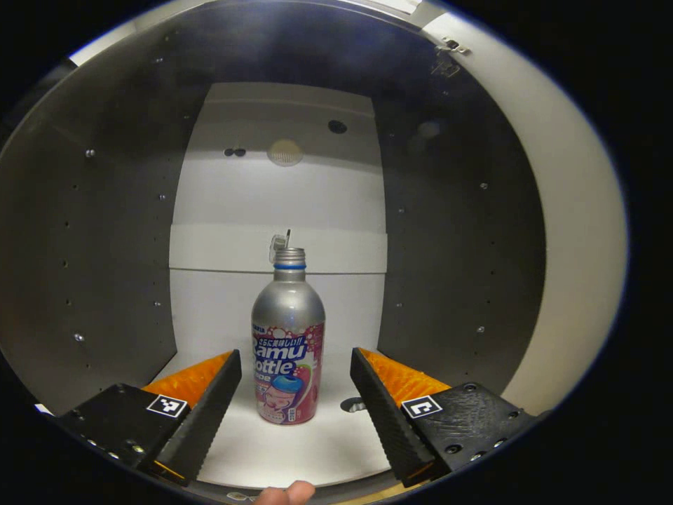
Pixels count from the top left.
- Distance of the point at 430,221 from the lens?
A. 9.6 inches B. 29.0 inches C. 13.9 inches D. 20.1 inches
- A
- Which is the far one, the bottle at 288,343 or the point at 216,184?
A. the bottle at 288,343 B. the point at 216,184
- B
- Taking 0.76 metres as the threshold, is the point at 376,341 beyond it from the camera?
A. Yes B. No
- B
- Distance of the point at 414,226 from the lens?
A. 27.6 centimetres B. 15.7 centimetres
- A
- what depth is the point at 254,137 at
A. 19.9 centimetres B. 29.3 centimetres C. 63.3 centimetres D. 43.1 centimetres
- B
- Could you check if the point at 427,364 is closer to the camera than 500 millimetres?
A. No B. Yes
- B
